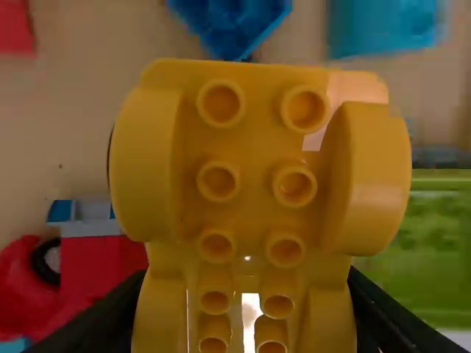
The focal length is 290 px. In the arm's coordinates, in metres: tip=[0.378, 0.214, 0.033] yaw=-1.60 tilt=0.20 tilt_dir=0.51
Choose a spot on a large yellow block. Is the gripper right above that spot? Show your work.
Large yellow block: at (257, 148)
Where the gripper would land: (243, 283)
Offset right in the picture ≈ 0.005 m
Offset up in the picture ≈ 0.049 m
Picture right, in the arm's axes = (cos(yaw), sin(yaw)) = (cos(-1.60), sin(-1.60)) = (-0.029, -1.000)
Picture up, in the arm's axes = (-sin(yaw), cos(yaw)) = (1.000, -0.029)
Move = offset right * picture right + offset up * picture up = 0.005 * (-0.029, -1.000) + 0.049 * (1.000, -0.029) = (0.049, -0.006) m
Target = tip + move = (0.378, 0.214) + (0.049, -0.006) = (0.427, 0.208) m
Length of the move = sqrt(0.049^2 + (-0.006)^2) = 0.049 m
Lined up (within 0.02 m)? 0.049 >= 0.02, so no
